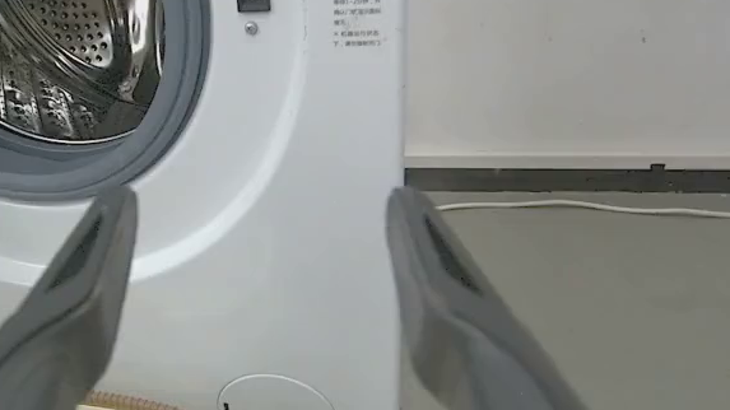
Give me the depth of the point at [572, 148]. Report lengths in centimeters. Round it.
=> 102 cm
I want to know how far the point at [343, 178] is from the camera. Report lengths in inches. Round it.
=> 18 in
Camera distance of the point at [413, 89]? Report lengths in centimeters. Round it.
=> 97 cm
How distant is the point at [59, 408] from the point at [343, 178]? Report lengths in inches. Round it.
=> 15 in
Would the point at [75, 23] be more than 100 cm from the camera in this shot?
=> No
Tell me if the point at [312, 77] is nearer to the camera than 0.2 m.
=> No
